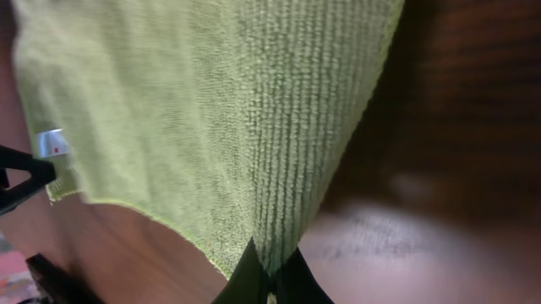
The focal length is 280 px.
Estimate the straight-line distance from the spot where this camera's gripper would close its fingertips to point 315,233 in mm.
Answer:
30

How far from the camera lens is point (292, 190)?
0.286ft

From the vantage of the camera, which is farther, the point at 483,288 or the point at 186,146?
the point at 186,146

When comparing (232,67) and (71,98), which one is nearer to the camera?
(232,67)

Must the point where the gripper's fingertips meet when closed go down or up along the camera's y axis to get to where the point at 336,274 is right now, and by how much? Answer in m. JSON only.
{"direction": "down", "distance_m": 0.018}

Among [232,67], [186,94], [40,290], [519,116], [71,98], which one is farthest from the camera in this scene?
[40,290]

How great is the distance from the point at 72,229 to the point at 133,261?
14.6 cm

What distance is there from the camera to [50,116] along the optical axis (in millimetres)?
234

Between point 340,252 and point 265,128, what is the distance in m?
0.061

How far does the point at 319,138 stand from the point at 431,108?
0.033m

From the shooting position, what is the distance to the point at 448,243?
8.7 centimetres

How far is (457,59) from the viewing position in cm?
7.1

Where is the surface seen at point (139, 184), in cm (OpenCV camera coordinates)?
(-8.8, 2.3, 18.6)

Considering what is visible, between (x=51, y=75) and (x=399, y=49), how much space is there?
25.4 centimetres

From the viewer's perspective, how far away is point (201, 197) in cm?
15.0

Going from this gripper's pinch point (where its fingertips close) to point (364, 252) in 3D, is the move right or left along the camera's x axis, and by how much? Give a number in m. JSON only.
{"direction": "right", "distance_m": 0.037}

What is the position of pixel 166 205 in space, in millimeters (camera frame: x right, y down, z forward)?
(-64, 35, 174)

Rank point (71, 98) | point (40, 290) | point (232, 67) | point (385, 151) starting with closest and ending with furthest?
1. point (385, 151)
2. point (232, 67)
3. point (71, 98)
4. point (40, 290)

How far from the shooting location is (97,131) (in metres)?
0.197

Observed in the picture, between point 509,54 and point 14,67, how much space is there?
36.9cm

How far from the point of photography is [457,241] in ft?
0.278

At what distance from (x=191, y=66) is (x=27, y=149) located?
1.118 feet

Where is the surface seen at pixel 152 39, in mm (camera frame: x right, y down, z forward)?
(-57, -55, 135)

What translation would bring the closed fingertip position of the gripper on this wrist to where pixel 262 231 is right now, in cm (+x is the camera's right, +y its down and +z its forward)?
(-0.2, -1.0, -1.1)

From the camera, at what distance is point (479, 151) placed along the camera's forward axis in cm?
7.5

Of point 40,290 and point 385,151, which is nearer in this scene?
point 385,151

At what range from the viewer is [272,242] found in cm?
8.1
